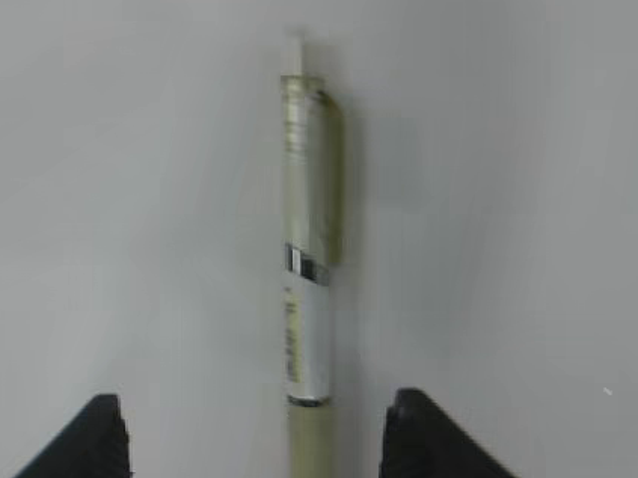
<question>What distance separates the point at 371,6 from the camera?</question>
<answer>~194 mm</answer>
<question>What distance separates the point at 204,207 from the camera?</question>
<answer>~203 mm</answer>
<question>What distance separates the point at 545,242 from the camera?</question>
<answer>~196 mm</answer>
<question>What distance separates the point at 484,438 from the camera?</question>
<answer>~202 mm</answer>
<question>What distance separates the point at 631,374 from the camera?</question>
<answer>~197 mm</answer>
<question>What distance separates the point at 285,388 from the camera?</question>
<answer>~205 mm</answer>
